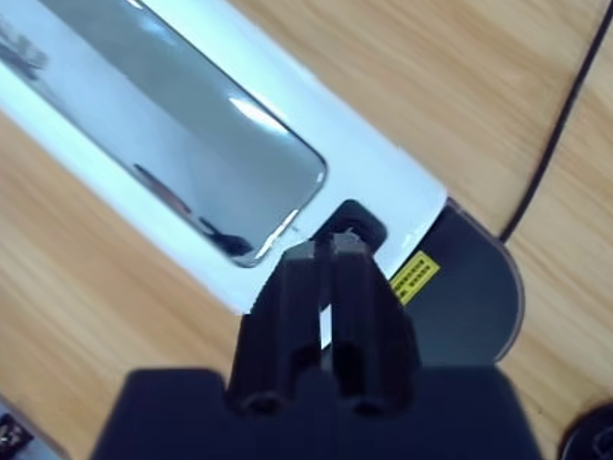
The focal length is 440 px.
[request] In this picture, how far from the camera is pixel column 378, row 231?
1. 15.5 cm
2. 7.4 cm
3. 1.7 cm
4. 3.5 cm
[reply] 1. 15.5 cm
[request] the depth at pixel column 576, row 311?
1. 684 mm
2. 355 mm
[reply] 2. 355 mm
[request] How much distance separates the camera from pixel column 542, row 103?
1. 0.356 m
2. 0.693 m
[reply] 1. 0.356 m
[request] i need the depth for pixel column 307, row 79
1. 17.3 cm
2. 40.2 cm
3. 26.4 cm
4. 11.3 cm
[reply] 1. 17.3 cm
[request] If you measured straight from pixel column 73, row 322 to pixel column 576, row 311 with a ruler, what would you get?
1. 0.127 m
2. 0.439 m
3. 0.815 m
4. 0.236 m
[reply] 2. 0.439 m
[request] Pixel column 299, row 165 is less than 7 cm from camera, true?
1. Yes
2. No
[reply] 2. No
